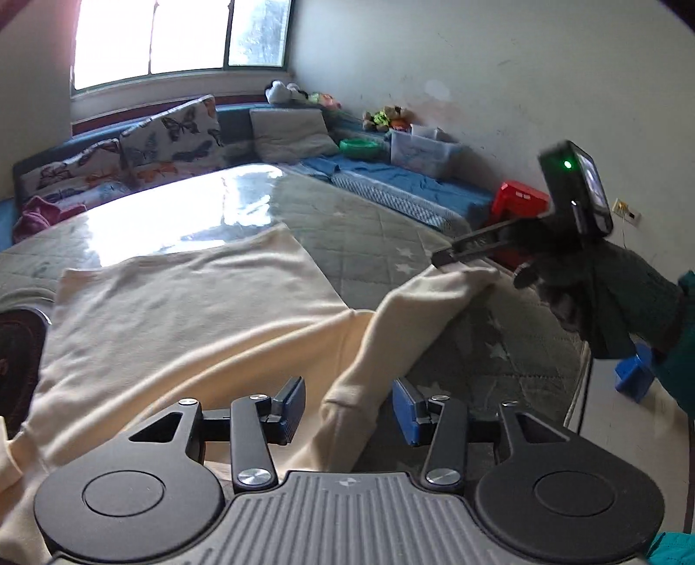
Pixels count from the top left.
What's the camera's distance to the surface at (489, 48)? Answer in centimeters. The camera is 137.0 cm from the surface at (489, 48).
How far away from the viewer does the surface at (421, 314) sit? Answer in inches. The camera is 9.9 in from the surface at (421, 314).
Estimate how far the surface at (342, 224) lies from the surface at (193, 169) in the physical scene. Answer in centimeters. roughly 155.7 cm
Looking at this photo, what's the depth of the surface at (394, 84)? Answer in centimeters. Estimated at 194.0 cm.
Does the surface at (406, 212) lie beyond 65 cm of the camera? Yes
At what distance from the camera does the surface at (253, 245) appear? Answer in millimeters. It's 348 mm away.
